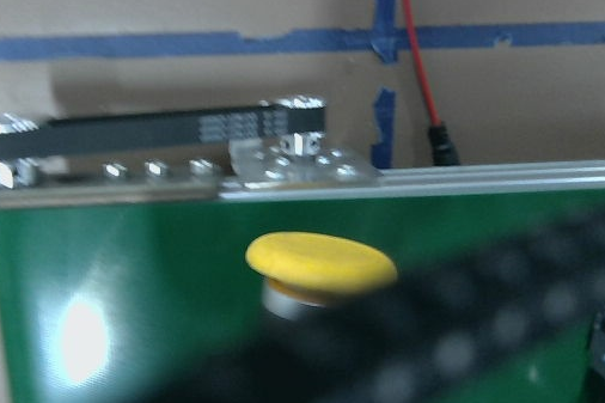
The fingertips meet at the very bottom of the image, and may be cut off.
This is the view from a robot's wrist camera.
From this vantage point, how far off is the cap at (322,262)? 161 millimeters
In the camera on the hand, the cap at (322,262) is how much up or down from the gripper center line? up by 36 millimeters
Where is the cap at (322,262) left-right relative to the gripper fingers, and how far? right by 8 millimeters
